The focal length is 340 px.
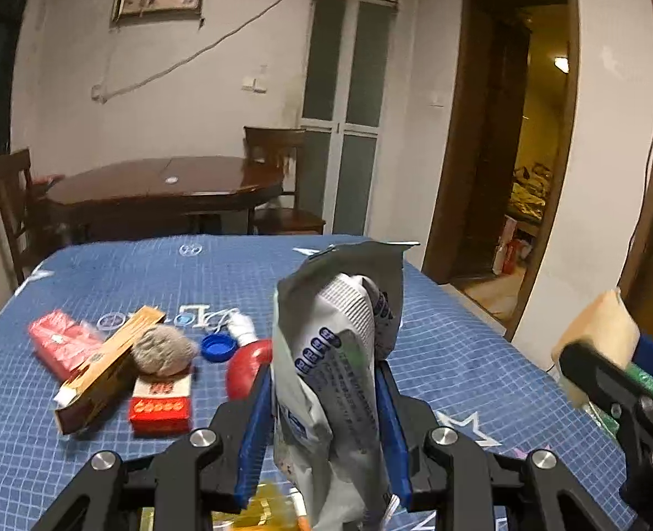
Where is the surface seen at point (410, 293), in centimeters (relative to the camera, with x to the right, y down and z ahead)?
(13.5, 4.4, 53.6)

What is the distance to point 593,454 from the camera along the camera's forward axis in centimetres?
23.0

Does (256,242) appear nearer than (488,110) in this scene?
Yes

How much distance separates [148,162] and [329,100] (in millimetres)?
1315

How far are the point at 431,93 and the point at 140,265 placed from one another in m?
2.226

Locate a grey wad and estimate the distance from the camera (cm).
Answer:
[165, 350], 27.2 cm

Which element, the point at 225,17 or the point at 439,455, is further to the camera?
the point at 225,17

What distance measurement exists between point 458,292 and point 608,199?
4.561ft

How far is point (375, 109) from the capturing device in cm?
237.8

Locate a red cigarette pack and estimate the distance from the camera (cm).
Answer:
[159, 402], 24.9 cm

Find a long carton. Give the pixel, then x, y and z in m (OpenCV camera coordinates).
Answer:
[107,369], at (-0.191, 0.087, 0.240)

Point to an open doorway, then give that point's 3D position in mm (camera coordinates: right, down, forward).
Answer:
[514, 148], at (1475, -949, 2280)

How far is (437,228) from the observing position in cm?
219.9

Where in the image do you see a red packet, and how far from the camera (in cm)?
(61, 342), 27.6 cm

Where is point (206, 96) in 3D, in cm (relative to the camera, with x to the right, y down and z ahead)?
(-75.9, -109.5, 188.8)

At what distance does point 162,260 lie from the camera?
55.7 centimetres

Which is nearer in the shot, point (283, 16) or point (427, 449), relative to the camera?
point (427, 449)

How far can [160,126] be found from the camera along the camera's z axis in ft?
6.080

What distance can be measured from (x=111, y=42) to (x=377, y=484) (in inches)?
97.33

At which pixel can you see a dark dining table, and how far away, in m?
[162,190], 1.039 m

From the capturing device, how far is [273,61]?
1944mm

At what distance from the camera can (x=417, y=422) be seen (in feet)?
0.269

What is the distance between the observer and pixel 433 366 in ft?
1.203
